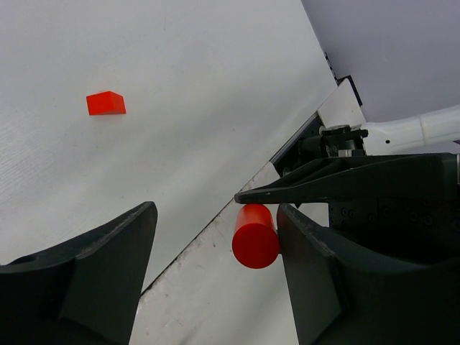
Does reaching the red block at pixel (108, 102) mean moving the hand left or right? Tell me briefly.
Easy: left.
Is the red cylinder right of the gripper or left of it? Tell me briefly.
Confirmed: right.
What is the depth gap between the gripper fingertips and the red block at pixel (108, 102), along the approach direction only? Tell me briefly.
Estimated 21.7 cm.
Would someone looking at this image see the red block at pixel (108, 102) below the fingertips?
No.
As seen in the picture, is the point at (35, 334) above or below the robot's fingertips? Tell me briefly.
In the picture, the point at (35, 334) is below the robot's fingertips.
